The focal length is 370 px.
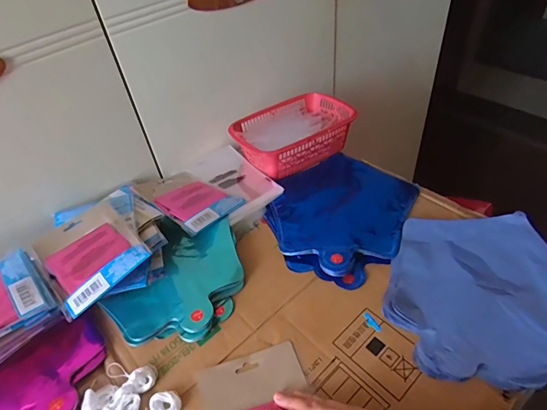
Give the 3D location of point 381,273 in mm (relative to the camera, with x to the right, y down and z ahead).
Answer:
(146, 92, 505)

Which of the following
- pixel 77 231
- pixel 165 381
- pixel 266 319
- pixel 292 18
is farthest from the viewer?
pixel 292 18

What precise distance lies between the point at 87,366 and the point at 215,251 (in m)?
0.21

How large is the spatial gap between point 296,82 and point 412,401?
2.145 ft

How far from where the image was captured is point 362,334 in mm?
447

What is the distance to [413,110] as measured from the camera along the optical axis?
56.30 inches

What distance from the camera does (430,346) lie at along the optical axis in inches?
16.30

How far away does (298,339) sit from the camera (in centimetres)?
44.6

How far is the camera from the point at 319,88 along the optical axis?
86.8 cm

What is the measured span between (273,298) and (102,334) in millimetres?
224

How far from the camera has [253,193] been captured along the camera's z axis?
2.526 feet

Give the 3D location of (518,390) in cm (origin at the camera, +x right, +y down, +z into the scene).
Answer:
(25.2, 19.0, 38.6)

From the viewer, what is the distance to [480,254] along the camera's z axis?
51.4 centimetres

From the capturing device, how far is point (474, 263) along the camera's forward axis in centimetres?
50.4

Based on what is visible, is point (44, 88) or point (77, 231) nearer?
point (77, 231)

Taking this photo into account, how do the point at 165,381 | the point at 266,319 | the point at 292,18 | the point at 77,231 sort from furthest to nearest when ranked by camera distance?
the point at 292,18
the point at 77,231
the point at 266,319
the point at 165,381

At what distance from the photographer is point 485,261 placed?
1.662 ft

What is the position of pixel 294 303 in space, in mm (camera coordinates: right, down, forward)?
(28, 128, 482)

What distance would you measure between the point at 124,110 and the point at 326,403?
1.889 feet

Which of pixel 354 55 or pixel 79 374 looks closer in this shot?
pixel 79 374

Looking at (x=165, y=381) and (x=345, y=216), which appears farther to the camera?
(x=345, y=216)

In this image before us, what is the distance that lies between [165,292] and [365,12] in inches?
45.73

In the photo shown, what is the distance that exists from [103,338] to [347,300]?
0.32 meters
